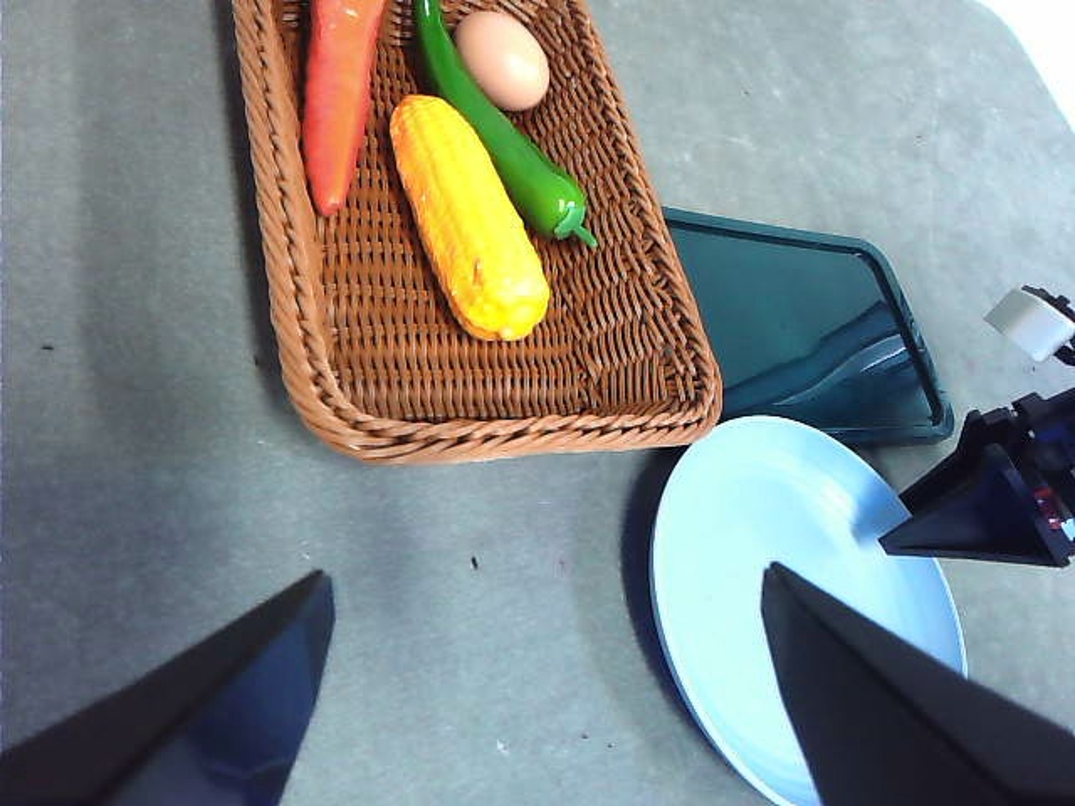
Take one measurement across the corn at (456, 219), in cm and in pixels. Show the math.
Real size ≈ 4.3 cm
Opposite edges: (422, 236), (507, 197)
Size in the image = √((507 - 422)² + (236 - 197)²) = 94 px
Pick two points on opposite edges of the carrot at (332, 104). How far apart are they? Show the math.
Real size ≈ 2.9 cm
Opposite edges: (304, 100), (369, 110)
Size in the image = √((369 - 304)² + (110 - 100)²) = 66 px
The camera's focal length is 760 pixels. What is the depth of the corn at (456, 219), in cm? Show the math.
Distance = focal length × real size / size in the image = 760 × 4.3 / 94 = 34.8 cm
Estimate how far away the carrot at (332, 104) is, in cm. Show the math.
Distance = focal length × real size / size in the image = 760 × 2.9 / 66 = 33.4 cm
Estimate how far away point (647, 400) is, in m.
0.365
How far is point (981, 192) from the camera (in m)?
0.747
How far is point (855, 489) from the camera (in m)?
0.444
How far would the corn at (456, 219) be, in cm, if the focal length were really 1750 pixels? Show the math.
Distance = focal length × real size / size in the image = 1750 × 4.3 / 94 = 80.1 cm
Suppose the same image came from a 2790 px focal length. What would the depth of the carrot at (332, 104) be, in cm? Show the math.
Distance = focal length × real size / size in the image = 2790 × 2.9 / 66 = 122.6 cm
